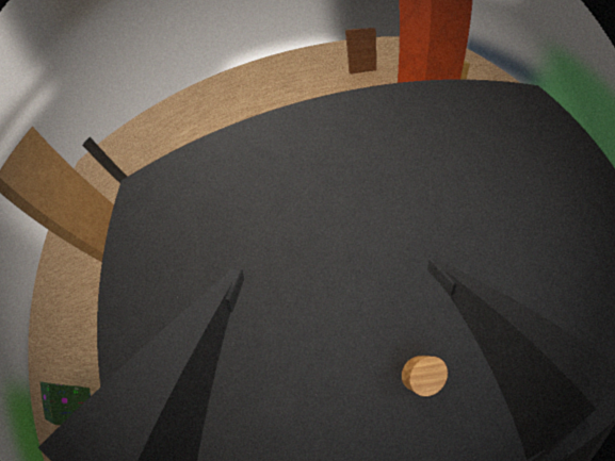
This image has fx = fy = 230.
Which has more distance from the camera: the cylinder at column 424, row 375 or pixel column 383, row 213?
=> pixel column 383, row 213
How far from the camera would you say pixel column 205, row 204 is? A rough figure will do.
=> 41 centimetres
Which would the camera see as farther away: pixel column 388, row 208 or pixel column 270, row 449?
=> pixel column 388, row 208
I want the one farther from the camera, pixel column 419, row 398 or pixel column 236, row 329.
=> pixel column 236, row 329
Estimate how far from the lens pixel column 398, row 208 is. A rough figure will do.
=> 34 centimetres
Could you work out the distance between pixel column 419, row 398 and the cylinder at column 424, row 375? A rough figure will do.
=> 5 centimetres
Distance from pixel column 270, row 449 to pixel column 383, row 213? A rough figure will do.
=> 38 centimetres
